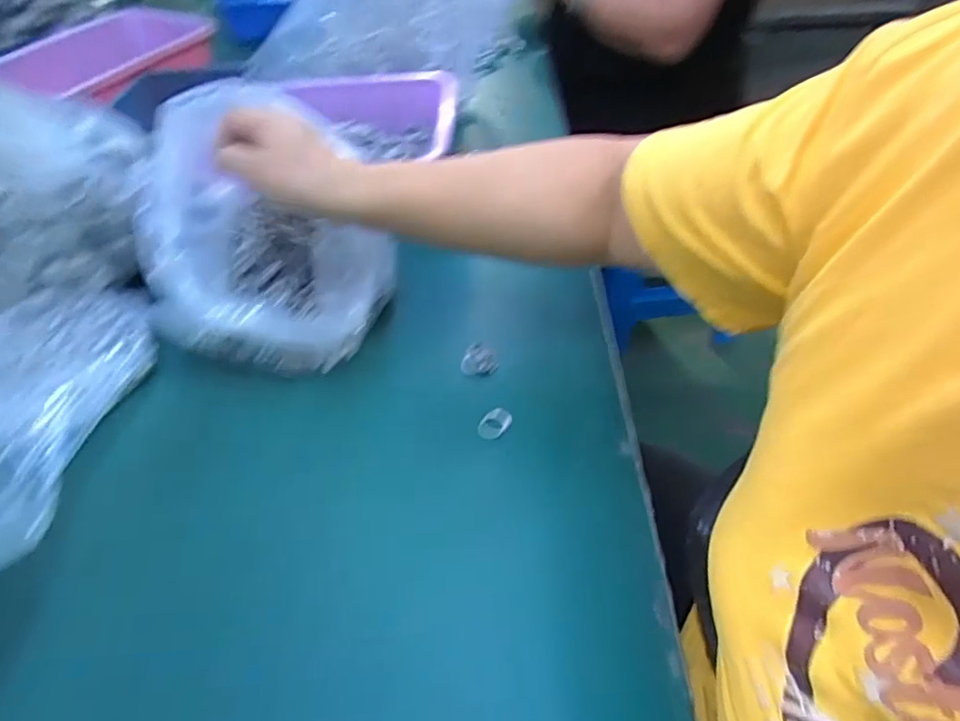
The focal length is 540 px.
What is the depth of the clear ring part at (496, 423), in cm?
42.8
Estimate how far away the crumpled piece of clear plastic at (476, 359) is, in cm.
46.5
